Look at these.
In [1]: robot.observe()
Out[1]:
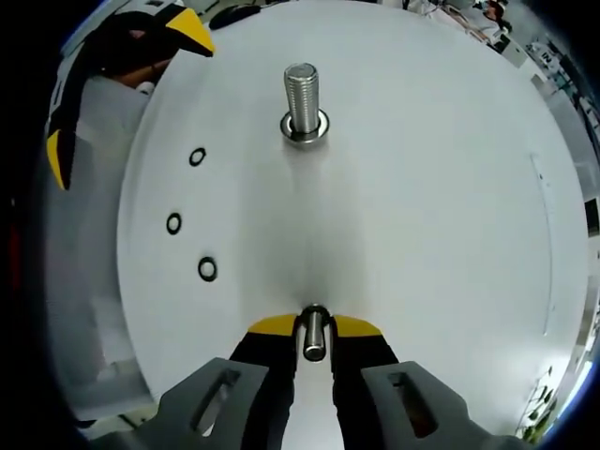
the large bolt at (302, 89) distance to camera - 8.9 cm
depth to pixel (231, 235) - 13.9 cm
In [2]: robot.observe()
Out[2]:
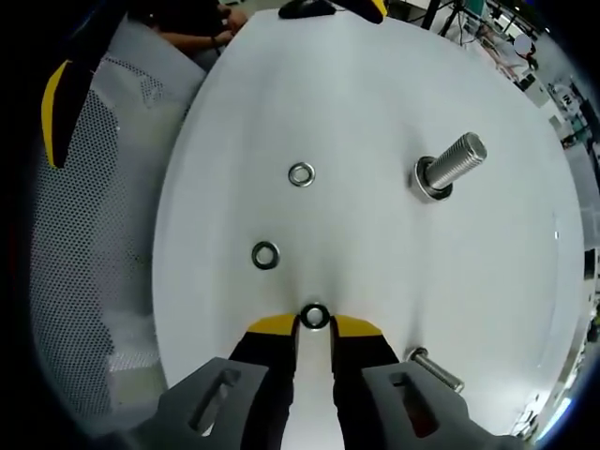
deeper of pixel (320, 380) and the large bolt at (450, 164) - Pixel (320, 380)
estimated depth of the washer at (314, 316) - 12.3 cm
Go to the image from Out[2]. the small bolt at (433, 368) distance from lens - 8.5 cm
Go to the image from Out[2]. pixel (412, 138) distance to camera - 14.6 cm
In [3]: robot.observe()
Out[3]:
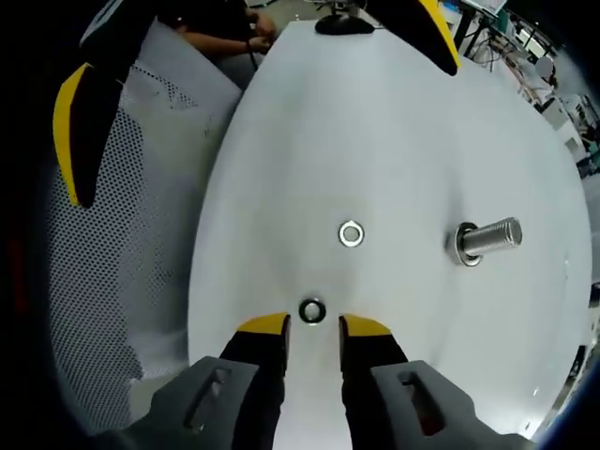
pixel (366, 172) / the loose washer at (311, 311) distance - 11.5 cm
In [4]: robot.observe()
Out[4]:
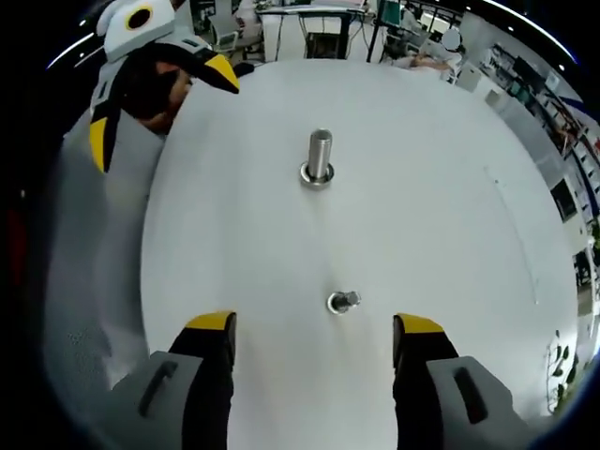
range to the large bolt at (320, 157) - 17.7 cm
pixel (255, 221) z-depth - 19.7 cm
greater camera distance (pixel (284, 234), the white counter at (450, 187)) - The white counter at (450, 187)
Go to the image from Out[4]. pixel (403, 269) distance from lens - 18.1 cm
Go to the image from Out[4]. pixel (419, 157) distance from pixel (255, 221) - 24.6 cm
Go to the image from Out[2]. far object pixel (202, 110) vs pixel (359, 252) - Pixel (202, 110)
